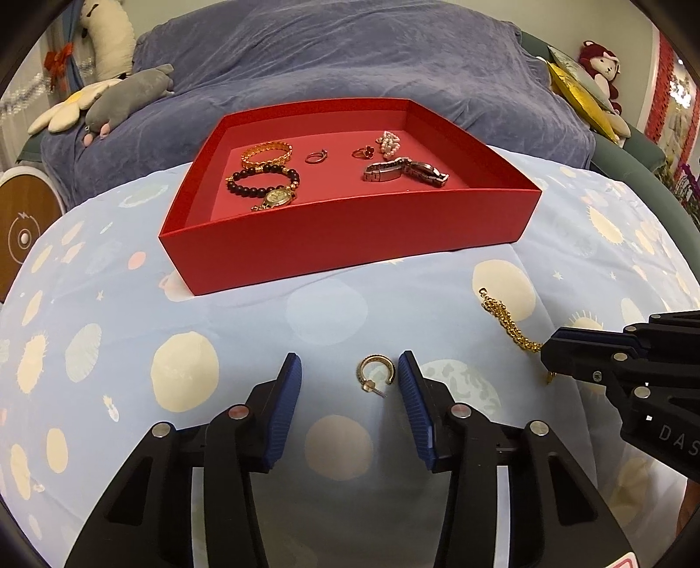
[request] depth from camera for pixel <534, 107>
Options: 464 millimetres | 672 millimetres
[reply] 672 millimetres
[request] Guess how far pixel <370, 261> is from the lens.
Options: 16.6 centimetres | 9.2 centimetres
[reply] 16.6 centimetres
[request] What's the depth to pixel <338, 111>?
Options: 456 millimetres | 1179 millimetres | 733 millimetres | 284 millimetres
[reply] 284 millimetres
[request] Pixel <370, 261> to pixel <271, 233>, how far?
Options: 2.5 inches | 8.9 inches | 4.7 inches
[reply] 2.5 inches
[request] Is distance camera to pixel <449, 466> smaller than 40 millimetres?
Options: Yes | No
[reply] No
